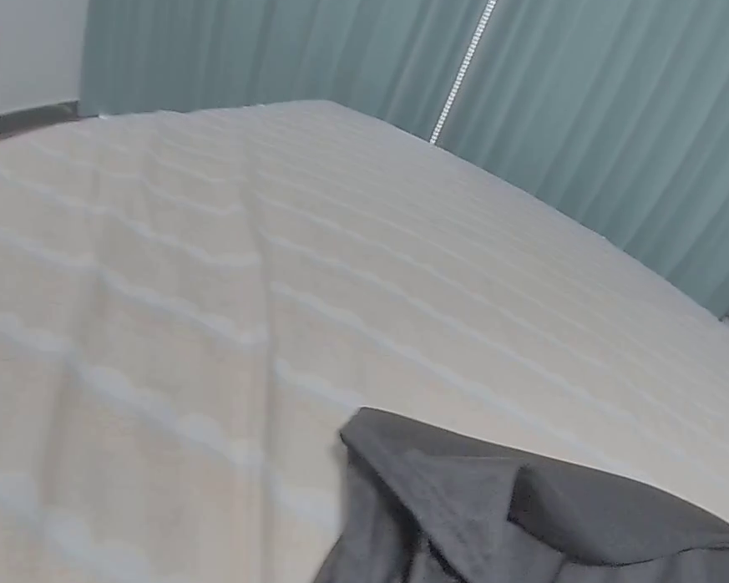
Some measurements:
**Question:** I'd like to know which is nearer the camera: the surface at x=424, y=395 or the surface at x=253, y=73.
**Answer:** surface at x=424, y=395

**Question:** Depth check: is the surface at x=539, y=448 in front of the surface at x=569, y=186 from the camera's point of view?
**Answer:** yes

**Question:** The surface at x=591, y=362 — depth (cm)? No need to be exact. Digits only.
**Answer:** 44

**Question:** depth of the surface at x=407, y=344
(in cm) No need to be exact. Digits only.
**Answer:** 32

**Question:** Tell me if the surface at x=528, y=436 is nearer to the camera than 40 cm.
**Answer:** yes

